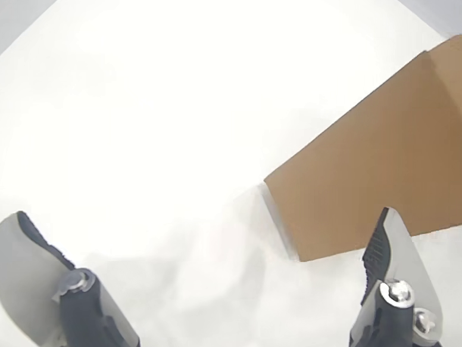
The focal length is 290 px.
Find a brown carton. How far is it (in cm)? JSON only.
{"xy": [443, 145], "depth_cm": 13.1}
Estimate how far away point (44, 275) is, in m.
0.082
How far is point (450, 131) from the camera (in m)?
0.127
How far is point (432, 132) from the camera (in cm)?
13.3
